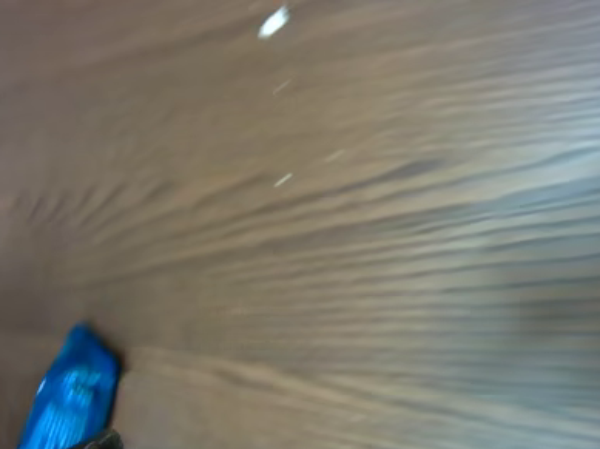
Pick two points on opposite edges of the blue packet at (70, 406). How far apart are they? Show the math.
True size ≈ 5.2 cm
Opposite edges: (36, 394), (107, 419)
Size in pixels = √((107 − 36)² + (419 − 394)²) = 75 px
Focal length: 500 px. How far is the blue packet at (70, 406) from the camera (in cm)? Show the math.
Depth = focal length × true size / size in pixels = 500 × 5.2 / 75 = 34.7 cm
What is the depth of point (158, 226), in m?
0.344
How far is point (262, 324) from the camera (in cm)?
31.2
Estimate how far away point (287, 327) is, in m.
0.304
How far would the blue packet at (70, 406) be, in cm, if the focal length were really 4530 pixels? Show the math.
Depth = focal length × true size / size in pixels = 4530 × 5.2 / 75 = 314.1 cm
